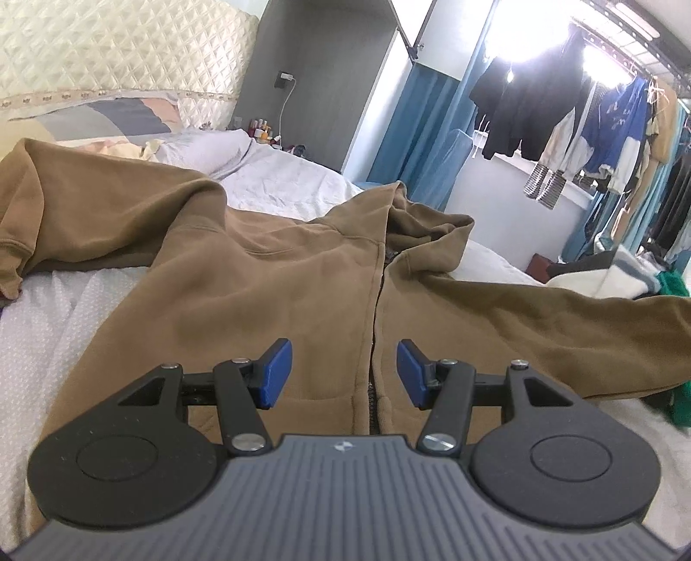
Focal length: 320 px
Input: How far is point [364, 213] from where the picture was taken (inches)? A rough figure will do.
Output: Approximately 25 in.
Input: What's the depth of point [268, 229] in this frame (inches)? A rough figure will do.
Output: Somewhere near 22 in.
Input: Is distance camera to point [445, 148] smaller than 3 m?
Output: Yes
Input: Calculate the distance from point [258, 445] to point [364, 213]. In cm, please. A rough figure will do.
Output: Looks like 60 cm.
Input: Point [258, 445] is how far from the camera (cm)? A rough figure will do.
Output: It's about 6 cm away.
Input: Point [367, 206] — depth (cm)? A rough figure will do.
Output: Looks like 67 cm.
